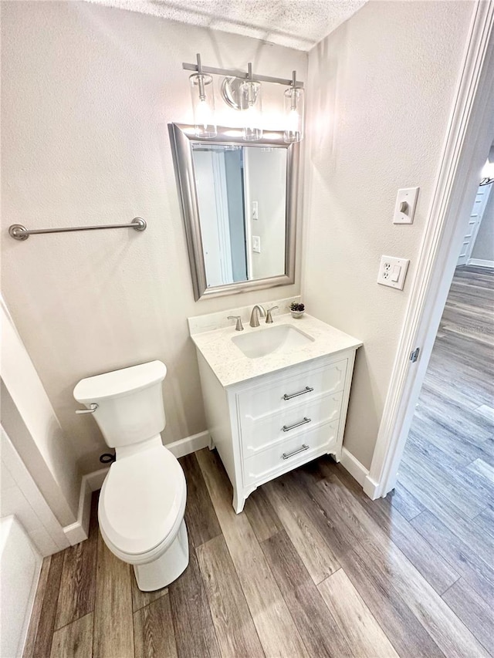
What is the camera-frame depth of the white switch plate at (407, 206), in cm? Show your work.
Opposite edges: (408, 188), (402, 224)
Real span parallel to the image plane ≈ 13.6 cm
Apparent span = √((408 - 402)² + (224 - 188)²) = 36 px
Focal length ≈ 270 px
Distance from the camera = focal length × real span / apparent span = 270 × 13.6 / 36 = 102.0 cm
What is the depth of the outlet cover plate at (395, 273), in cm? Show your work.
Opposite edges: (395, 257), (389, 287)
Real span parallel to the image plane ≈ 12.5 cm
Apparent span = √((395 - 389)² + (287 - 257)²) = 31 px
Distance from the camera = focal length × real span / apparent span = 270 × 12.5 / 31 = 108.9 cm
